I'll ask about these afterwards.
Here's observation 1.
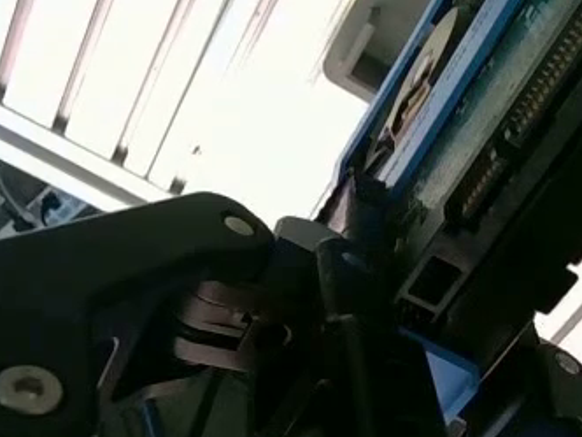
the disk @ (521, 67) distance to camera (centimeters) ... 10.9
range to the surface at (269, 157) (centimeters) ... 44.8
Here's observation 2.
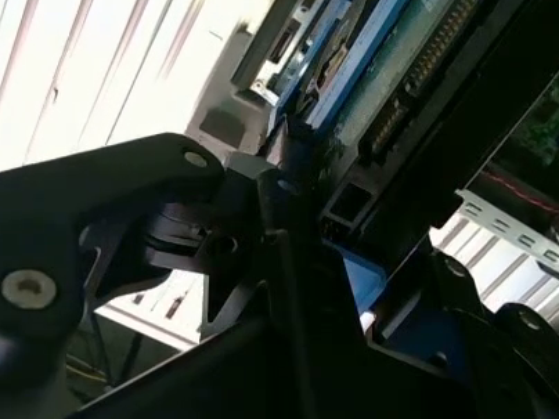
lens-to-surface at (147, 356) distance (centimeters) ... 167.6
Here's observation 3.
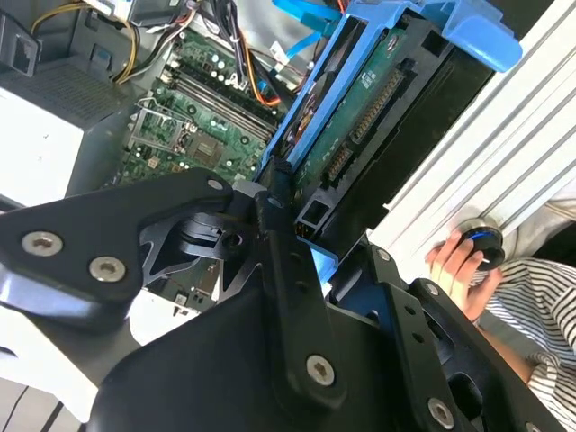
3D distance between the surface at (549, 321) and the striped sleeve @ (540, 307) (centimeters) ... 3.2
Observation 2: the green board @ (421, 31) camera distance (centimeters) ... 11.6
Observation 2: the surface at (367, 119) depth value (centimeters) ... 12.6
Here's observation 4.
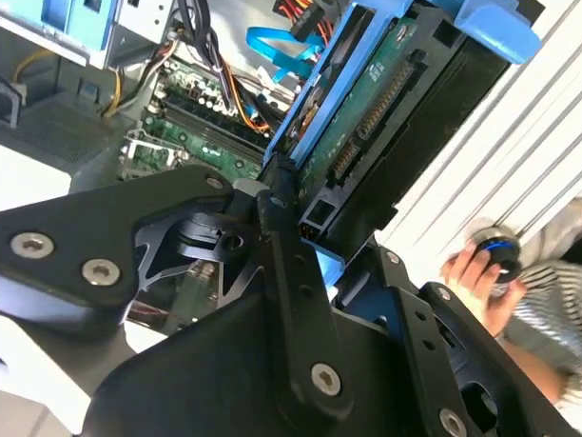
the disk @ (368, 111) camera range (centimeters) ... 11.2
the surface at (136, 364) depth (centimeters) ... 6.1
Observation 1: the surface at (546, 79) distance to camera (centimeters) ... 10.2
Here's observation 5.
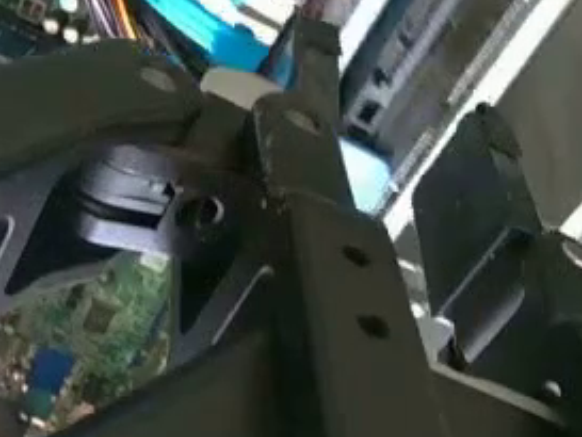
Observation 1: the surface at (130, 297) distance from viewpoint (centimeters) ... 9.4
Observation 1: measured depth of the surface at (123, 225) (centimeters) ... 10.4
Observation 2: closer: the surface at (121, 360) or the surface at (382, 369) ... surface at (382, 369)
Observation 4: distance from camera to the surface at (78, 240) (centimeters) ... 7.3
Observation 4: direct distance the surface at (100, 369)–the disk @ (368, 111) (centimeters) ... 9.3
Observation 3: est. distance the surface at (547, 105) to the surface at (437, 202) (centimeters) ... 17.6
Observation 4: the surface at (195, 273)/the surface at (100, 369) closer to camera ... surface at (100, 369)
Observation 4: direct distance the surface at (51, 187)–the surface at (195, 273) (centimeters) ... 23.4
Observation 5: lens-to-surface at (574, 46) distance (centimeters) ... 32.5
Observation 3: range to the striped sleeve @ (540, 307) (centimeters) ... 74.1
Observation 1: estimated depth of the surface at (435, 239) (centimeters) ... 11.3
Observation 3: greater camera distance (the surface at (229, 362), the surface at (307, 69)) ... surface at (307, 69)
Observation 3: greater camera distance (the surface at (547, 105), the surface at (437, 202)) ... surface at (437, 202)
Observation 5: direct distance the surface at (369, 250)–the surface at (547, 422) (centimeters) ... 2.7
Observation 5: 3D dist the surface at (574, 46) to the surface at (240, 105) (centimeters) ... 23.7
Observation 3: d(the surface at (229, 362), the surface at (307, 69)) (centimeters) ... 35.4
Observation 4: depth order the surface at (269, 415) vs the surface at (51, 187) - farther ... surface at (51, 187)
